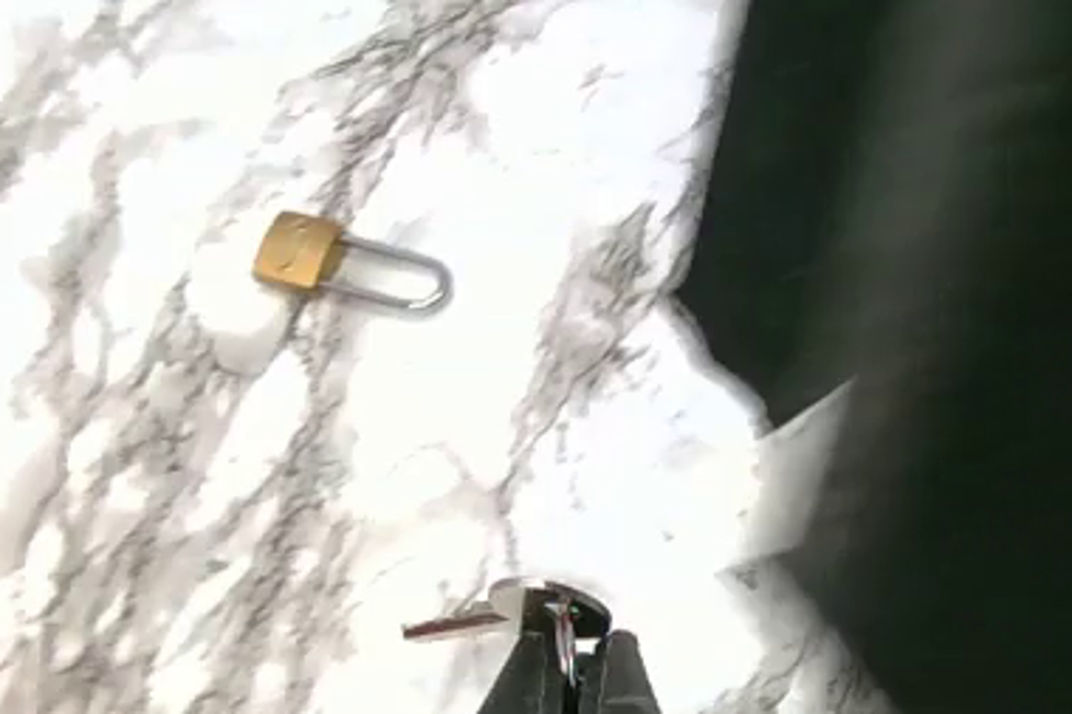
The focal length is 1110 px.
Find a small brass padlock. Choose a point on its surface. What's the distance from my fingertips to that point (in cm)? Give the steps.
Where the fingertips would meet: pixel (583, 661), depth ≈ 14.9 cm
Small brass padlock: pixel (306, 246), depth ≈ 41.2 cm
Forward = object depth - fingertip depth = 41.2 - 14.9 = 26.3 cm
Right of the fingertips ≈ -11.5 cm
Down from the fingertips ≈ -12.1 cm
Distance = √(forward² + right² + down²) = √(26.3² + (-11.5)² + (-12.1)²) = 31.2 cm
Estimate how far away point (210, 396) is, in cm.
40.5
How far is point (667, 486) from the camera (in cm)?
38.2
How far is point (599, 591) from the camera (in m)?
0.370
